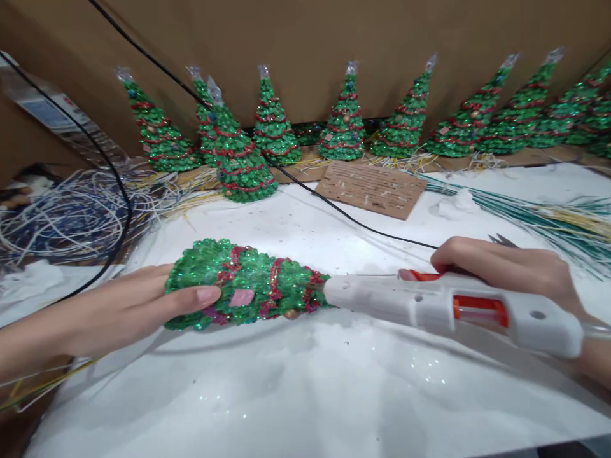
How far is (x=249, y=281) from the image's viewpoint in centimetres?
15.7

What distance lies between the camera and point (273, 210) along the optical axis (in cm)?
32.9

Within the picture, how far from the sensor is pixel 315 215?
0.315 metres

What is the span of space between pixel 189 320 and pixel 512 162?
63.4 centimetres

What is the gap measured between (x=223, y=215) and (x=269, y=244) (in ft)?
0.361

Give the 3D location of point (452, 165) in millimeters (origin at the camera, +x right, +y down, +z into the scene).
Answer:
(299, -172, 399)

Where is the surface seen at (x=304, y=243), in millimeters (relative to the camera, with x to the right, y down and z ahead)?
(-1, 27, 275)

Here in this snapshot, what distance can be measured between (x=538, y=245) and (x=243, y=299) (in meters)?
0.364

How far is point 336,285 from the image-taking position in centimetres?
13.5

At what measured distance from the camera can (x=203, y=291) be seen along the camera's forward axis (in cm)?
13.2

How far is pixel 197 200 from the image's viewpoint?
1.126 feet

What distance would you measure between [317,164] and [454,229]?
0.287 m

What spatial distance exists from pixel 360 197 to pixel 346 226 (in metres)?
0.079

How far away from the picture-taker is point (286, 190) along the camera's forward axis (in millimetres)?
370

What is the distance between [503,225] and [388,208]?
0.160 metres

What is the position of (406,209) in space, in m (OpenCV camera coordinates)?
(0.158, -0.042, 0.309)

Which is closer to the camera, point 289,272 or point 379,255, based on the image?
point 289,272

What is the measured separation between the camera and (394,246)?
0.865 feet

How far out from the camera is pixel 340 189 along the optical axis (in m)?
0.346
